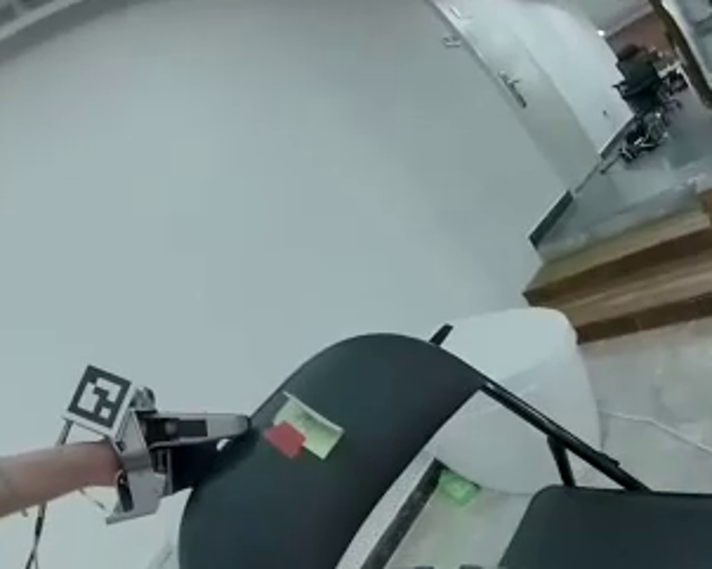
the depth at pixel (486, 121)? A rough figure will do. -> It's roughly 239 centimeters from the lens.
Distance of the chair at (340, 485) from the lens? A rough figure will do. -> It's 35 centimeters away.
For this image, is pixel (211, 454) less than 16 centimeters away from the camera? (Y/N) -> N
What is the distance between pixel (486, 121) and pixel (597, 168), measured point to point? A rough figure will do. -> 149 centimeters or so.
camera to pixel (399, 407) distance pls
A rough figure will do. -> Maybe 41 centimeters.
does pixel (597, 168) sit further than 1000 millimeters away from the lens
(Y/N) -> Y
